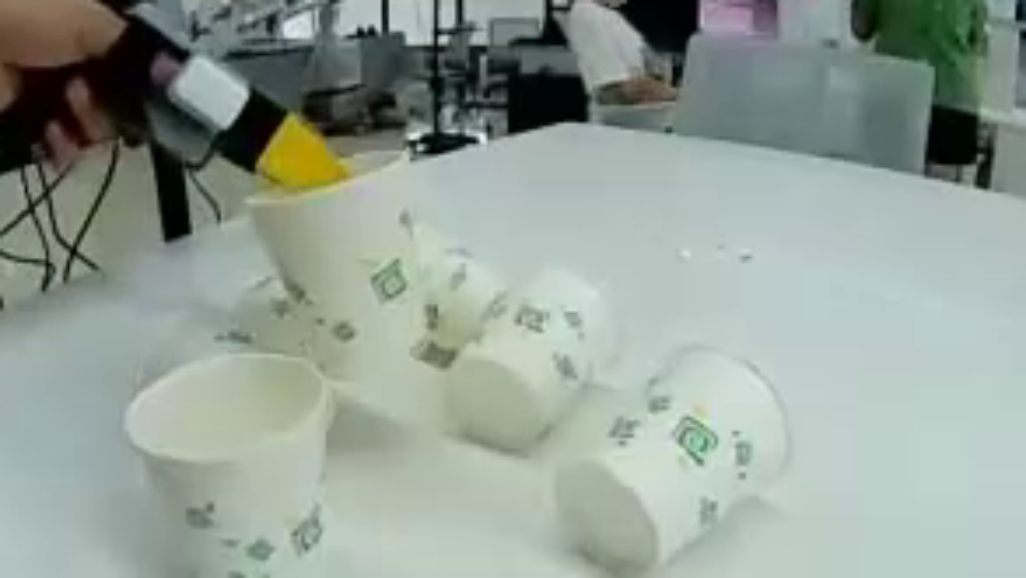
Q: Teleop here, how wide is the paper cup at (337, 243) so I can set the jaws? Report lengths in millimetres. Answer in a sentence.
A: The breadth of the paper cup at (337, 243) is about 55 mm.
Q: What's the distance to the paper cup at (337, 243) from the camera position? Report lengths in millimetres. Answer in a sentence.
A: From where the picture was taken, the paper cup at (337, 243) is about 290 mm away.
